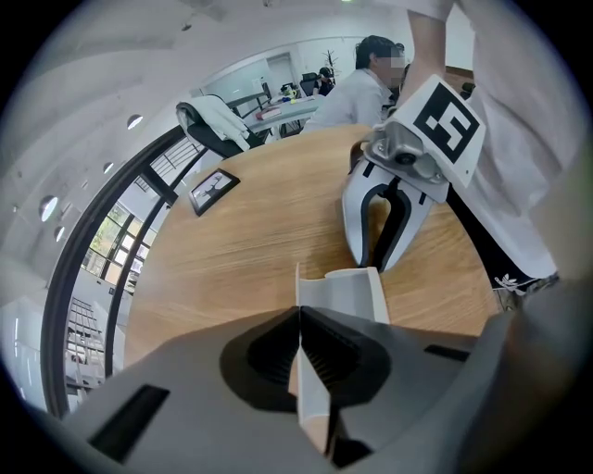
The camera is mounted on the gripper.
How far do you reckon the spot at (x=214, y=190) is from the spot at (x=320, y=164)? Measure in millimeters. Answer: around 310 mm
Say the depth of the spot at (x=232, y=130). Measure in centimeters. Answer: around 61 cm
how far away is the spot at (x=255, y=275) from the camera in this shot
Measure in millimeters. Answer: around 207 mm
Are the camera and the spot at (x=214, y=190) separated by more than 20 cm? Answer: yes
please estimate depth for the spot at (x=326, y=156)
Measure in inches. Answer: around 13 in
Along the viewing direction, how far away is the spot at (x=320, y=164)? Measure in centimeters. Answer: around 31 cm
